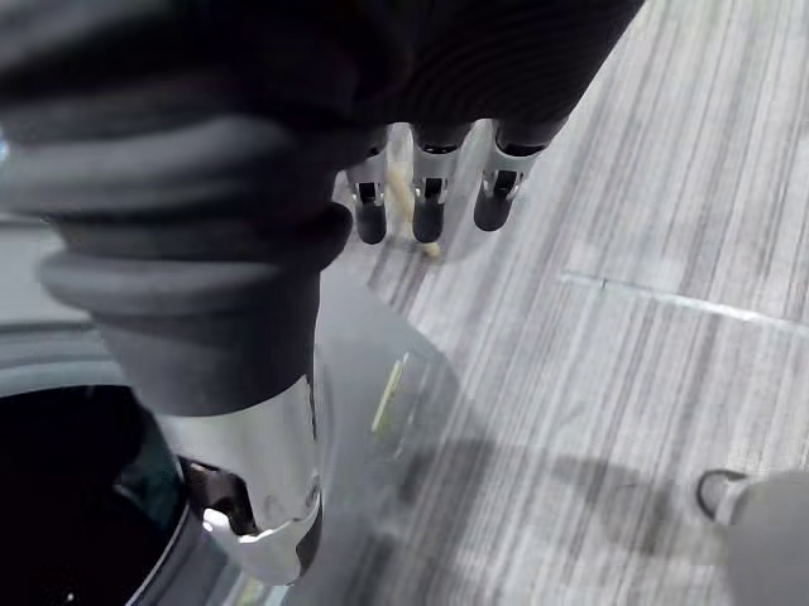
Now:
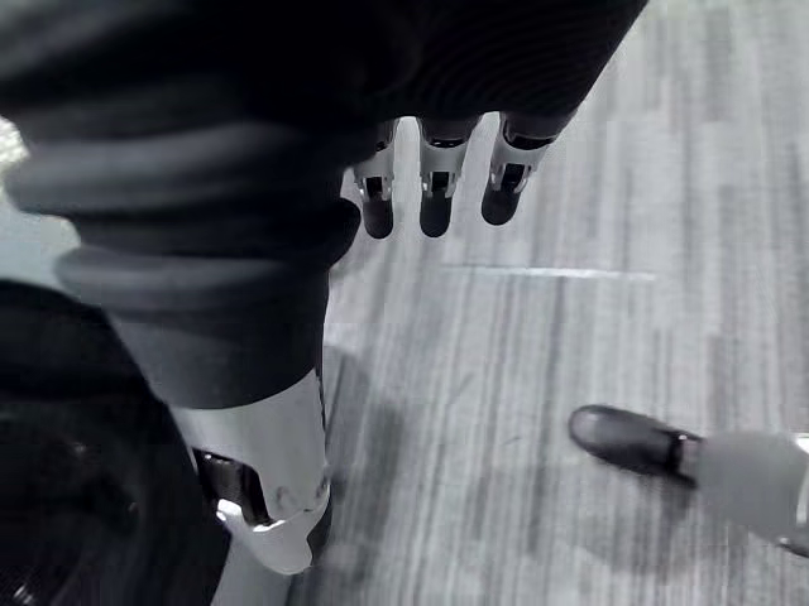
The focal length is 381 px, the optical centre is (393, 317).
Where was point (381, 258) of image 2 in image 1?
[488, 251]
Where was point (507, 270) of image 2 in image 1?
[648, 293]
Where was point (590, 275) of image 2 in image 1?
[753, 319]
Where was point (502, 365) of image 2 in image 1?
[625, 400]
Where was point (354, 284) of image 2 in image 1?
[454, 275]
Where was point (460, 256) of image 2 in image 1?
[591, 266]
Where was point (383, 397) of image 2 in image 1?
[473, 406]
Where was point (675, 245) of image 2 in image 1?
out of view
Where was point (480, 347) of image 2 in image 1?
[601, 375]
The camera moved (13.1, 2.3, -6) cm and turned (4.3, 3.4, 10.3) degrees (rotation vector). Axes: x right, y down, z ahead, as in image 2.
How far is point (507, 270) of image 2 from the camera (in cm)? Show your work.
In image 1: (648, 293)
Lens distortion: small
Without the rotation = (648, 293) rotated by (-4.3, -3.4, -10.3) degrees = (610, 281)
Disparity in x = 610 - 507 = 103 px
Pixels from centre = 610 - 393 = 217 px
Depth = (focal length · move right - pixels from centre · move ahead) / disparity = (381 · 13.1 - 217 · (-6)) / 103 = (4991.1 - (-1302)) / 103 = 6293.1 / 103 = 61.1 cm
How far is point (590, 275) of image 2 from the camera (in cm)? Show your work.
In image 1: (753, 319)
Lens distortion: small
Without the rotation = (753, 319) rotated by (-4.3, -3.4, -10.3) degrees = (709, 288)
Disparity in x = 709 - 590 = 119 px
Pixels from centre = 709 - 393 = 316 px
Depth = (focal length · move right - pixels from centre · move ahead) / disparity = (381 · 13.1 - 316 · (-6)) / 119 = (4991.1 - (-1896)) / 119 = 6887.1 / 119 = 57.9 cm
